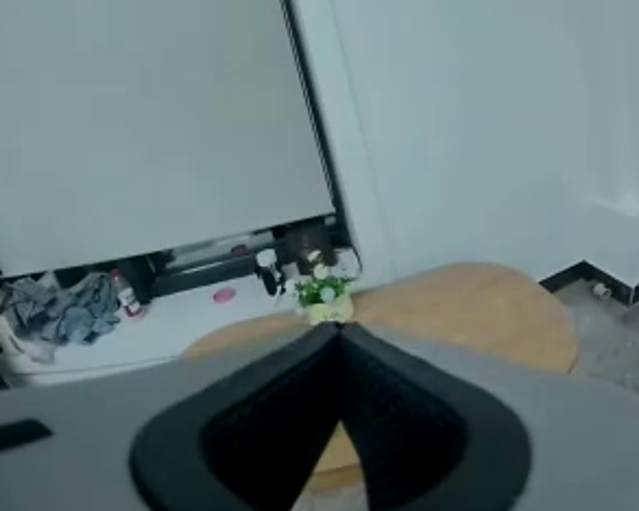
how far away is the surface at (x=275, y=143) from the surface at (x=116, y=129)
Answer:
About 57.9 cm.
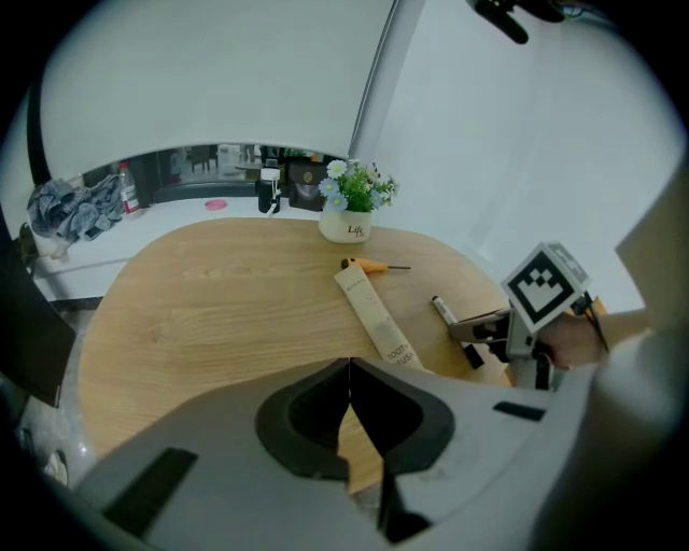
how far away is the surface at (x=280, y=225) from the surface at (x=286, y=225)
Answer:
About 1.6 cm.
